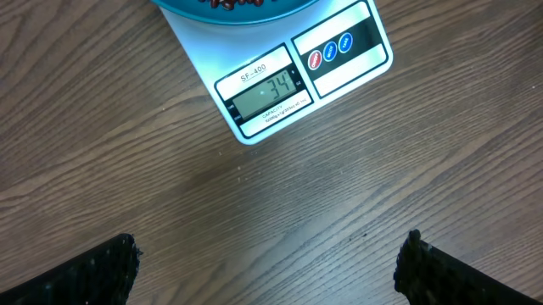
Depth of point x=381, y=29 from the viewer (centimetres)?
22.6 cm
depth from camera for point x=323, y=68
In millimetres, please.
232 mm
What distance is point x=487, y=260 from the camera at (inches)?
11.3 in
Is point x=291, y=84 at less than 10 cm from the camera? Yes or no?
No
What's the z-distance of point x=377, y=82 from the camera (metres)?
0.252 m
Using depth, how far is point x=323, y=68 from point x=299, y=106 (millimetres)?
37 mm
